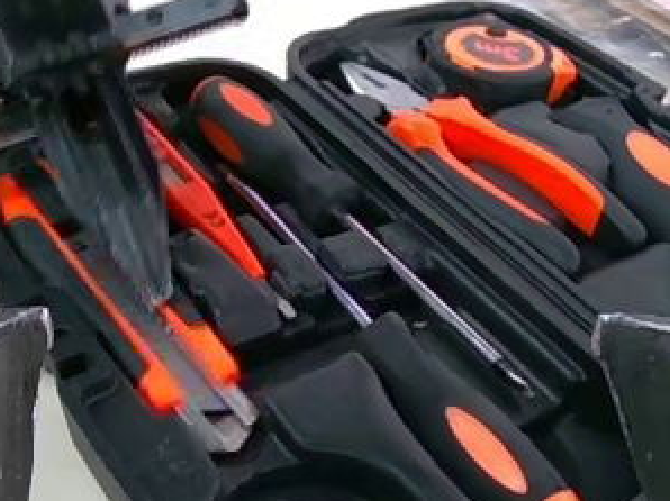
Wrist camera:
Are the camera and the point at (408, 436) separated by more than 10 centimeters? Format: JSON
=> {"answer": true}
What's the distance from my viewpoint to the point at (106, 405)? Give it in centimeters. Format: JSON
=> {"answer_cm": 23.6}
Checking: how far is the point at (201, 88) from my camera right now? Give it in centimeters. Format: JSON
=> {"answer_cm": 35.3}
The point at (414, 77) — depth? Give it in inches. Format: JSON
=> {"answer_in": 15.7}
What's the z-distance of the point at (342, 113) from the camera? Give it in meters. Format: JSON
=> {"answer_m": 0.362}
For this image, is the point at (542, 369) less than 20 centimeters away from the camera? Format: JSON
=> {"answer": false}
